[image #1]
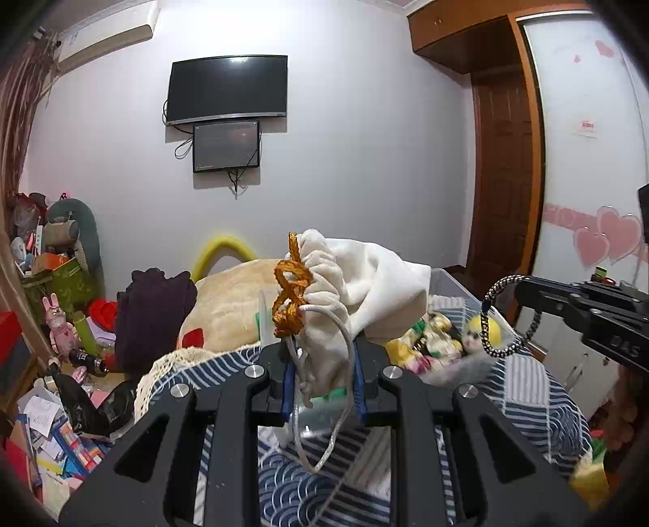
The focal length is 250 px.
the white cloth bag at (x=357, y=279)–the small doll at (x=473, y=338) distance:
187 mm
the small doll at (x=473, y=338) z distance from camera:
222 mm
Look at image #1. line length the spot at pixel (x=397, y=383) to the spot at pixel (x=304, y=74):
1734 mm
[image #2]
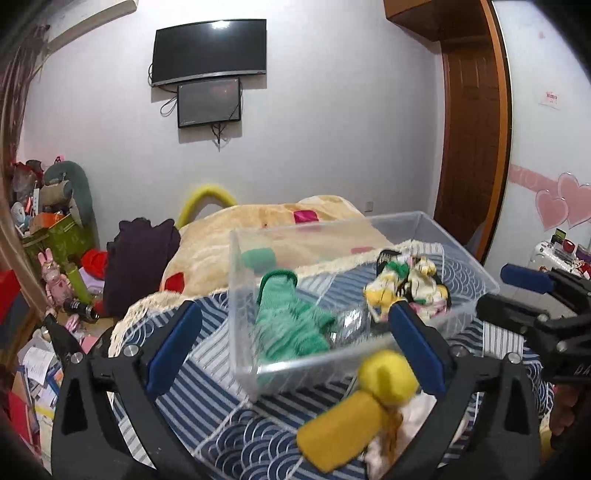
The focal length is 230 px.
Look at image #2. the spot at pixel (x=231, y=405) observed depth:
152 mm
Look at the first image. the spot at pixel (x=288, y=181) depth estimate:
1480 mm
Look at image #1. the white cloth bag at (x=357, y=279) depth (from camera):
123 mm
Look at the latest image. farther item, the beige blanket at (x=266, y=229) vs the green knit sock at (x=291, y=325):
the beige blanket
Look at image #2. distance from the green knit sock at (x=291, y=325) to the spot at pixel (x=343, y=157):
1637 mm
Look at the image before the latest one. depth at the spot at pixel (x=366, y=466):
165 mm
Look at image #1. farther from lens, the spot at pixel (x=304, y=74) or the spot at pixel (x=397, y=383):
the spot at pixel (x=304, y=74)
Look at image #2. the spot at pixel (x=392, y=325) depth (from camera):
102 mm
